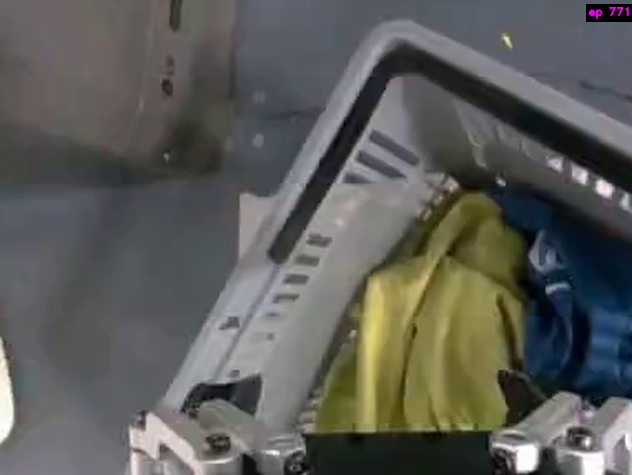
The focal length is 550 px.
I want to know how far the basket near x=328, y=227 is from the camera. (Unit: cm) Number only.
35.9
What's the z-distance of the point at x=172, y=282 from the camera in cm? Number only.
63.6
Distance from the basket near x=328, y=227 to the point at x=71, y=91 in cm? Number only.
25.6
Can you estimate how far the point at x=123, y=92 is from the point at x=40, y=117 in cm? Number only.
7.7
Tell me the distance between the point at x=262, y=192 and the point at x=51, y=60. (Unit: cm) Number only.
22.6
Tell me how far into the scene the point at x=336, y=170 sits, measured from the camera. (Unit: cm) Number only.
32.9
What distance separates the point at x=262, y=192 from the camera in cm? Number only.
58.9
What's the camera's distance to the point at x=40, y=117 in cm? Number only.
45.1
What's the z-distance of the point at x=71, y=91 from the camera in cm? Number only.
46.3
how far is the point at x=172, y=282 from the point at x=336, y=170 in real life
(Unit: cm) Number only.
36.4
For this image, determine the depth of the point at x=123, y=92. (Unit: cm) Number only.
50.2
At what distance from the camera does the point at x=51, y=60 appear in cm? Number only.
44.1
